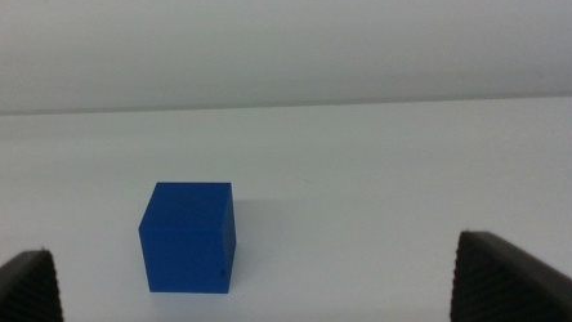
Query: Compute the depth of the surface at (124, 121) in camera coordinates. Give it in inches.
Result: Close to 22.2 inches.
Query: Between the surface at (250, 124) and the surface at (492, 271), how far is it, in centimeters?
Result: 46.4 centimeters or so.
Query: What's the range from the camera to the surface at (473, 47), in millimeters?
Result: Roughly 639 millimeters.
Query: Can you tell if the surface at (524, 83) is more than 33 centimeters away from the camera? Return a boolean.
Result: true
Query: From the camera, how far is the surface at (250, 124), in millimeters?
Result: Depth: 560 millimeters.
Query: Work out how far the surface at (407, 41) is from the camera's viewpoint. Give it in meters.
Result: Close to 0.633 meters.
